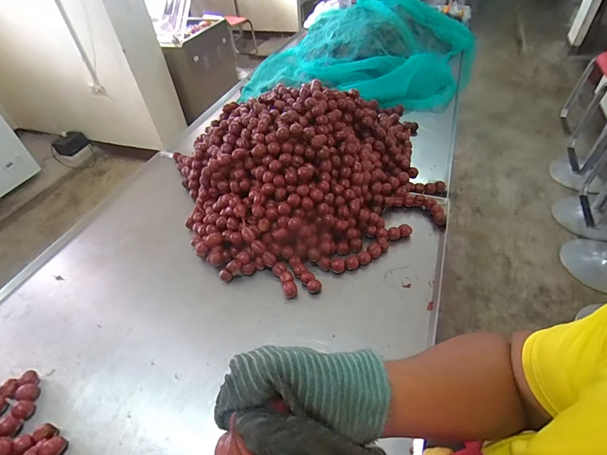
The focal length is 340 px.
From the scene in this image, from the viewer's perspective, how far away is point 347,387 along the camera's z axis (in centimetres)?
30.5

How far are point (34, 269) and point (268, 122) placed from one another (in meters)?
0.760

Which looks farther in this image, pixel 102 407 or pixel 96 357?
pixel 96 357

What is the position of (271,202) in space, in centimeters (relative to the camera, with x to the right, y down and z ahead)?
(-8.5, -6.5, 89.2)

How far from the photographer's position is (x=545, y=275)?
5.967 ft

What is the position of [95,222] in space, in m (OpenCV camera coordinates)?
(-0.627, -0.015, 1.022)

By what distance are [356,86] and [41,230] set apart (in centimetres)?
212.6

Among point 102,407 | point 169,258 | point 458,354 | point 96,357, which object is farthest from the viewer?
point 169,258

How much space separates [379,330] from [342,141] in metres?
0.527

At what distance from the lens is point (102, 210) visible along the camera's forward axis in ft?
3.473

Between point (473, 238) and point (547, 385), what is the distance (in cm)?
173.7

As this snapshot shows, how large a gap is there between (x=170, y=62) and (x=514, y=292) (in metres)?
2.546

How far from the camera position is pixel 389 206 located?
101.1 cm

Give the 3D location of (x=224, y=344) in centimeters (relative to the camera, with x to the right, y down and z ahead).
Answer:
(-17.5, 26.0, 75.2)

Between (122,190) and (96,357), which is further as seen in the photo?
(122,190)

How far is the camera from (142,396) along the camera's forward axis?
0.689 metres

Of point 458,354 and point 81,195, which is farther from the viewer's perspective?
point 81,195

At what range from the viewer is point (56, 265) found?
937 millimetres

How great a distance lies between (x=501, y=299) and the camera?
1746 mm

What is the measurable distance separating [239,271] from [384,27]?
143.8 cm

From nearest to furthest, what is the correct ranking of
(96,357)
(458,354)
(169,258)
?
(458,354)
(96,357)
(169,258)

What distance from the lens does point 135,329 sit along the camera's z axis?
2.608 ft

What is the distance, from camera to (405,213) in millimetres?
1029
